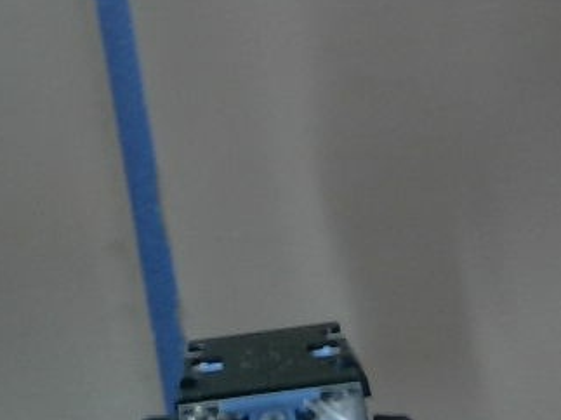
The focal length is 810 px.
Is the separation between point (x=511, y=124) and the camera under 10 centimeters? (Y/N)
N

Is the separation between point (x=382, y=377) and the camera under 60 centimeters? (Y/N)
Y

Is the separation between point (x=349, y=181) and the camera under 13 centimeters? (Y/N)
N

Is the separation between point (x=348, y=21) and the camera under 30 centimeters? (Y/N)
Y

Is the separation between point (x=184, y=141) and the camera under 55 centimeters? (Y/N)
Y

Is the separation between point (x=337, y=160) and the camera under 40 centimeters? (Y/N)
Y

